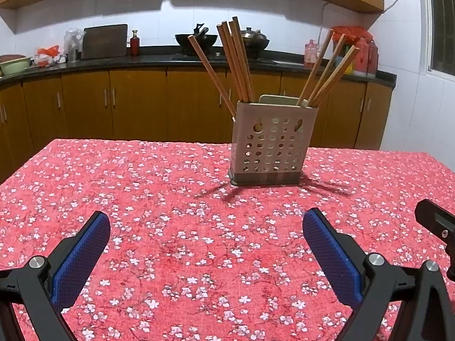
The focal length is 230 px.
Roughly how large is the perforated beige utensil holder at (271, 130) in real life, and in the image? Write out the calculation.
Real size ≈ 15.5 cm
Edge pixels: (269, 184), (277, 95)
Apparent size = √((277 − 269)² + (184 − 95)²) = 89 px
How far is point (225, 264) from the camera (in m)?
0.233
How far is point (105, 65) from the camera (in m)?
1.322
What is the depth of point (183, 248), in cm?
25.2
